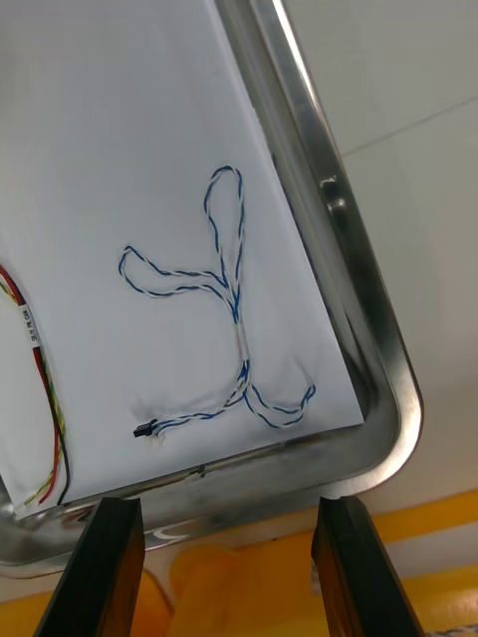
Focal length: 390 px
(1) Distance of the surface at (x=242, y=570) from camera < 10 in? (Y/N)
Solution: Y
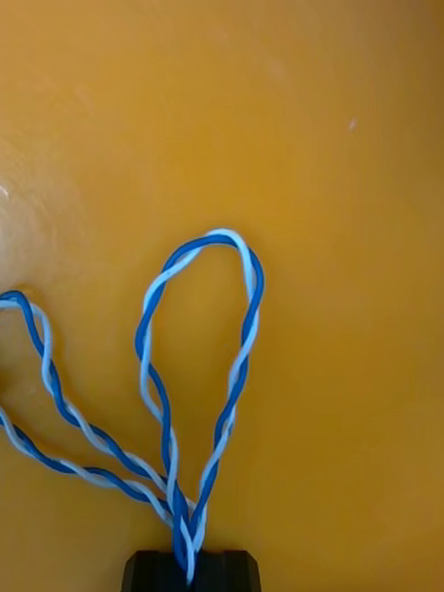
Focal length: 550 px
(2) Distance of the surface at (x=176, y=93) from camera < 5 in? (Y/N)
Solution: Y
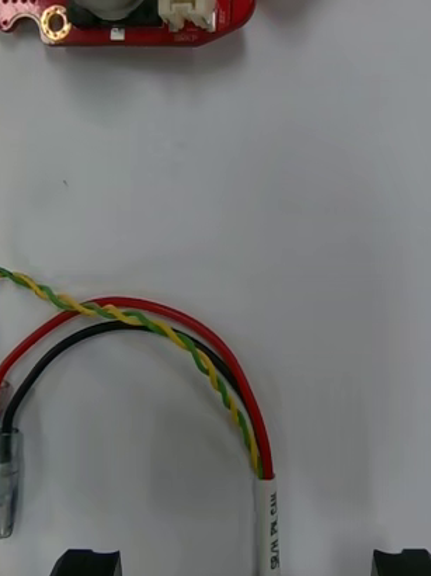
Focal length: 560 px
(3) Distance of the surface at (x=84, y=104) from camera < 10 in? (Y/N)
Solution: Y
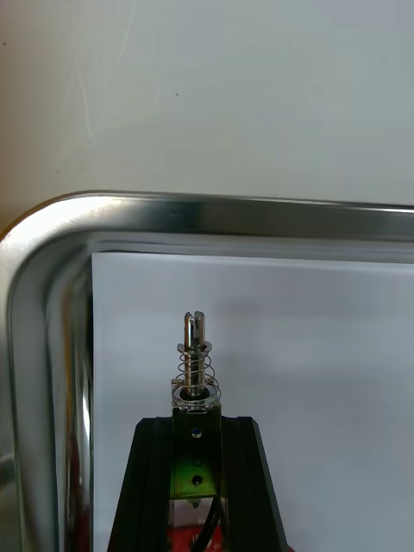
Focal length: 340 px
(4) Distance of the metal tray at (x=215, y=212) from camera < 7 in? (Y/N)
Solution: Y
